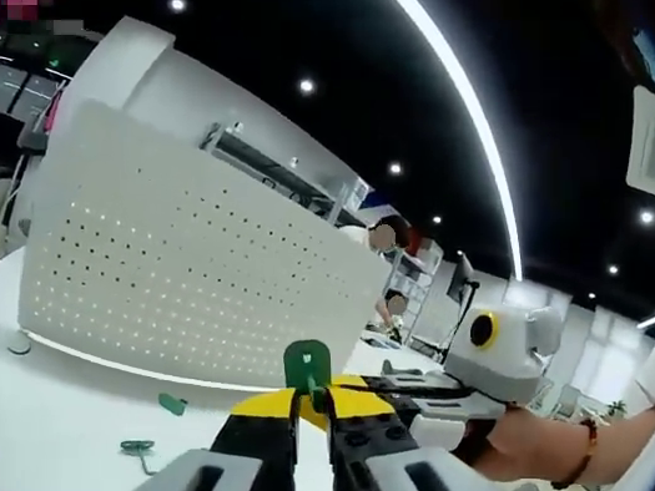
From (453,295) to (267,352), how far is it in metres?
1.905

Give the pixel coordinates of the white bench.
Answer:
(14, 423)

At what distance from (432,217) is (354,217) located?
2.340 meters

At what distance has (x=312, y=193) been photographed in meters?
3.032

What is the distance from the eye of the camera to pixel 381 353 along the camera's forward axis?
134.9cm

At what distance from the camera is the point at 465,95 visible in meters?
1.482

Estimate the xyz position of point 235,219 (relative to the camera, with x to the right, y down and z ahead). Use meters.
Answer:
(-0.141, -0.041, 0.387)

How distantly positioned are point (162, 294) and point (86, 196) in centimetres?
18.9

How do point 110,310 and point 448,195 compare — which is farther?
point 448,195

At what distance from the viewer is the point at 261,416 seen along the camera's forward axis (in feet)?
0.256

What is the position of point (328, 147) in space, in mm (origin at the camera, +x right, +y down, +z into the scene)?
(32, -1357, 3482)

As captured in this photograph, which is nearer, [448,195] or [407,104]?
[407,104]

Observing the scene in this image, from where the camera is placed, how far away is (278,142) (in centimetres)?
300.1

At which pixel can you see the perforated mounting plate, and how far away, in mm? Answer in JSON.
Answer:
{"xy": [176, 273], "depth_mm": 342}

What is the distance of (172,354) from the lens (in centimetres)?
35.3

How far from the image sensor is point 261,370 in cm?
47.1

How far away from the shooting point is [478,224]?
4.228 m

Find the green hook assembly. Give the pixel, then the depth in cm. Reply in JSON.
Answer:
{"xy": [307, 367], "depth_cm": 12.6}

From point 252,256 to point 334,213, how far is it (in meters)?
2.484
